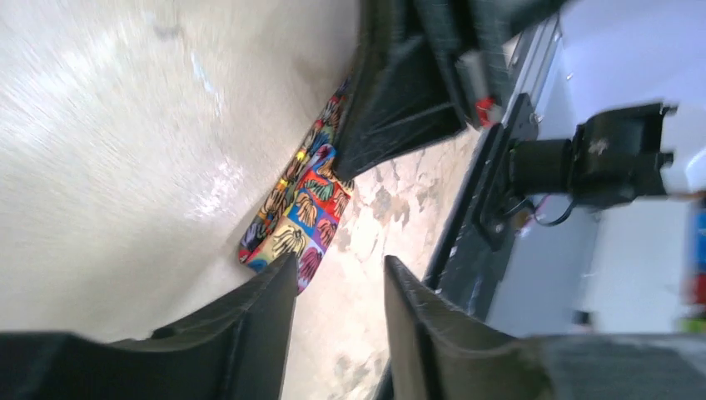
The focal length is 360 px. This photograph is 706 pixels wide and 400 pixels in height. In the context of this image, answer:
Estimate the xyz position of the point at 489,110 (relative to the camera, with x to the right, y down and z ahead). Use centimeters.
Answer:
(6.6, -4.6, 18.1)

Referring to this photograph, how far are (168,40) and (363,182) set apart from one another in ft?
0.464

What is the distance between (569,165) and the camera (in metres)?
0.360

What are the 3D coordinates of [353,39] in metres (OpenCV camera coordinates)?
(-0.003, -0.106, 0.235)

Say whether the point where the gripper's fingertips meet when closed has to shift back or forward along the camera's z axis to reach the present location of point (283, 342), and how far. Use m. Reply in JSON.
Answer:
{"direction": "back", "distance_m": 0.030}

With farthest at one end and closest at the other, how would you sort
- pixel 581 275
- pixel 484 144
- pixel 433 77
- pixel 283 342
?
pixel 581 275 > pixel 484 144 > pixel 433 77 > pixel 283 342

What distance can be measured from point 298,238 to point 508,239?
32.7 centimetres

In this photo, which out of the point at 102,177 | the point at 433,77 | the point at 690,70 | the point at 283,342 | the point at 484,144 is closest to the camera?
the point at 283,342

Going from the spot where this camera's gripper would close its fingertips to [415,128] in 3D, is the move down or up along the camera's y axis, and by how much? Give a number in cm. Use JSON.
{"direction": "up", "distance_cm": 6.4}

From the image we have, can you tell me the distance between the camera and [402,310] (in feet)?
0.295

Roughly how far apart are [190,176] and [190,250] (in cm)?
3.4

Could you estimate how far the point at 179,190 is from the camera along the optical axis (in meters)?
0.160

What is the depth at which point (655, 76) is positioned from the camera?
549 mm

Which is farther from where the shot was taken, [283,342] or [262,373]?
[283,342]

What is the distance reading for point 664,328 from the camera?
201.5 centimetres

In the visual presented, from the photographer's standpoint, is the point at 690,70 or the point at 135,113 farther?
the point at 690,70

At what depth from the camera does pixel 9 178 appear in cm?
12.0

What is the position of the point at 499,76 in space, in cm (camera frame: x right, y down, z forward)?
(6.5, -5.7, 16.4)

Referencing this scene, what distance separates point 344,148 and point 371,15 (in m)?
0.067

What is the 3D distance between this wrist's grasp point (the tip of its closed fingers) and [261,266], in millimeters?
50

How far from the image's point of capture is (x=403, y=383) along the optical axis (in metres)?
0.087

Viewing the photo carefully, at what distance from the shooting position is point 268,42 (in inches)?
7.46

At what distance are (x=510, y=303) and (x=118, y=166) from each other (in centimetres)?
45.5

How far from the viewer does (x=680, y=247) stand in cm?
222.8

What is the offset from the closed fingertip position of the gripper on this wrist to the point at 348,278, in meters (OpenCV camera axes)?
(0.001, 0.028, 0.097)

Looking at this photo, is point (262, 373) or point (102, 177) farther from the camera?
point (102, 177)
